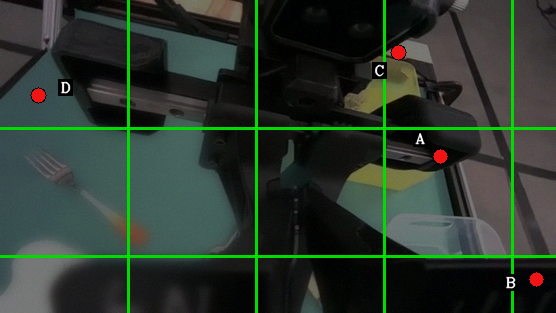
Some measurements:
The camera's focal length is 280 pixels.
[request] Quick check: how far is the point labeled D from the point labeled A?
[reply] 22.1 inches or so.
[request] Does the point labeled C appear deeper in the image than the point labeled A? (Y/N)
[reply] Y
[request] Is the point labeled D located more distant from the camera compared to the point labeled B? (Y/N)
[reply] Y
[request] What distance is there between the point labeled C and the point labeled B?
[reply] Roughly 28.1 inches in a straight line.
